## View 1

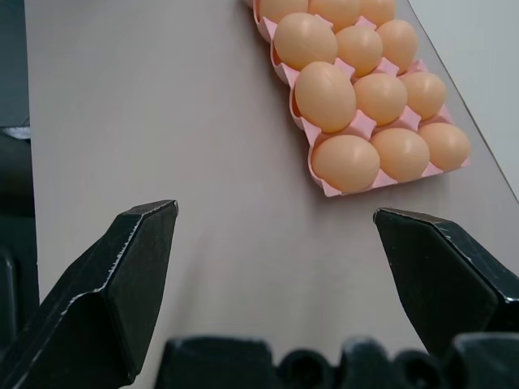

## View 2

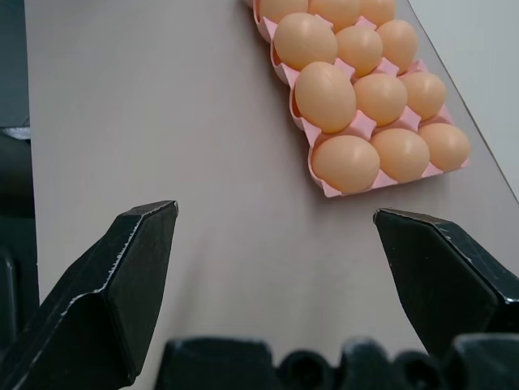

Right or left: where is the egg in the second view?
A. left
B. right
B
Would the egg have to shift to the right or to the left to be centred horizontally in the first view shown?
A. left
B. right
A
